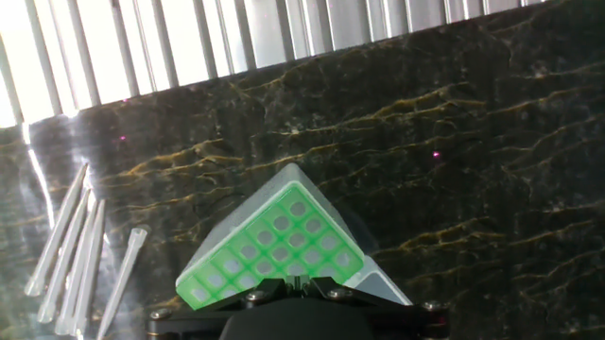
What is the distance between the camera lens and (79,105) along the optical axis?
426mm

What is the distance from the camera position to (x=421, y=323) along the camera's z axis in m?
0.120

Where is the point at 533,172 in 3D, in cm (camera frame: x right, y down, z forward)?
(24.2, 0.7, 45.5)

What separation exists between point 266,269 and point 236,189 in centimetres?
14.3

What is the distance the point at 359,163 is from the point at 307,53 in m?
0.125

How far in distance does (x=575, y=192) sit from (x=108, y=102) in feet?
1.626

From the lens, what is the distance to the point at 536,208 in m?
0.461

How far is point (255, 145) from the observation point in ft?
1.440

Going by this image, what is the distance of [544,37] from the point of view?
1.420 ft

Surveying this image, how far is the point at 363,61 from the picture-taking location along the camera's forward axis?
43.0cm

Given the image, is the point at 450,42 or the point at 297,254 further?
the point at 450,42

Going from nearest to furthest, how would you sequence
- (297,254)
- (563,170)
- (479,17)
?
1. (297,254)
2. (479,17)
3. (563,170)

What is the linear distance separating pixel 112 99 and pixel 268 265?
0.241 meters

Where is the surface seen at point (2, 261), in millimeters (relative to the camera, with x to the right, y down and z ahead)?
(-317, 100, 447)

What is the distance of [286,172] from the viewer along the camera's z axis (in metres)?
0.396

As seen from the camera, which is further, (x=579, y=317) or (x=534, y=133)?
(x=579, y=317)

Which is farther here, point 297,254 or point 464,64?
point 464,64

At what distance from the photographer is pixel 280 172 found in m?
0.438

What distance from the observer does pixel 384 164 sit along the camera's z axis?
0.447 meters

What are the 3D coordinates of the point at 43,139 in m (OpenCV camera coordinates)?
(-0.262, -0.027, 0.429)

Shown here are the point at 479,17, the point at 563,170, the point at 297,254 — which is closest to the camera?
the point at 297,254

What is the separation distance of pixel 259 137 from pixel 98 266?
218mm

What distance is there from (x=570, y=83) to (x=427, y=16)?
165mm
